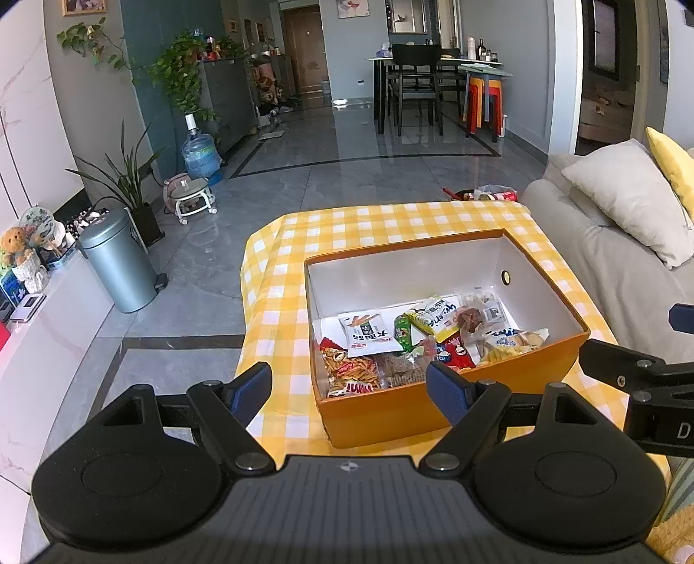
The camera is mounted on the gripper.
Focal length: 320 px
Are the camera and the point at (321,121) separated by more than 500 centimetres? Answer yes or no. No.
